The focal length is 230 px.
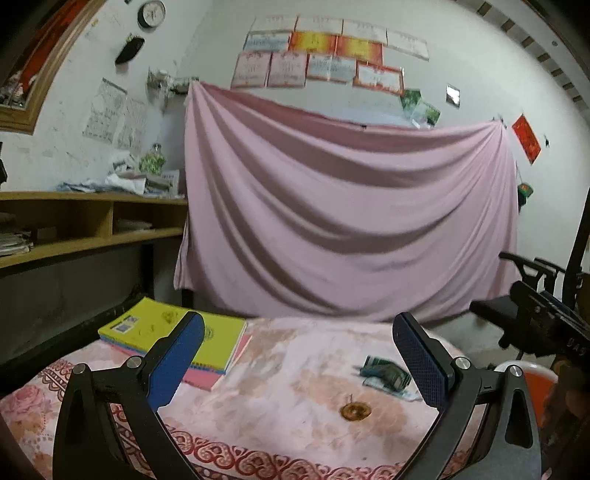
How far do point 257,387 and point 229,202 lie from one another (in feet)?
2.77

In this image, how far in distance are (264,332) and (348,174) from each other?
0.83m

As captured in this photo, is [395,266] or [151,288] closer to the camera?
[395,266]

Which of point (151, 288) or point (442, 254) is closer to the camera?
point (442, 254)

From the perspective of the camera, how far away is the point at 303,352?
0.28 m

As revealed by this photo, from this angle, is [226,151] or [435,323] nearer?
[226,151]

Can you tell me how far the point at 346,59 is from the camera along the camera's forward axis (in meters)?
0.91

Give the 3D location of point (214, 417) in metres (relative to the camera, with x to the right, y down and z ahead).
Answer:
(-0.076, 0.155, 0.157)

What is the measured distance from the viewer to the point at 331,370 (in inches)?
9.85

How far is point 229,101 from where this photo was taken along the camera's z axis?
900 mm

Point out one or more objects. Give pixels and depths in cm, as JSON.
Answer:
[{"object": "crumpled green wrapper", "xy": [385, 374], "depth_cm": 22.9}, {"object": "pink sheet", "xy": [343, 229], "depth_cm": 94.8}]

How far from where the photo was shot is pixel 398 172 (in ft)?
3.07

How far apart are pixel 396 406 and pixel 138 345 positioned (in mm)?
321

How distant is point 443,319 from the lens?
3.358 feet

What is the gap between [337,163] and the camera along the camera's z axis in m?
0.95

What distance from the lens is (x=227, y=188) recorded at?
923 millimetres

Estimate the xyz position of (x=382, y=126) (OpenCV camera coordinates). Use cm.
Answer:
(40.4, -57.3, 89.7)

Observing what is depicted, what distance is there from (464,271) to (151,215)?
153.6cm
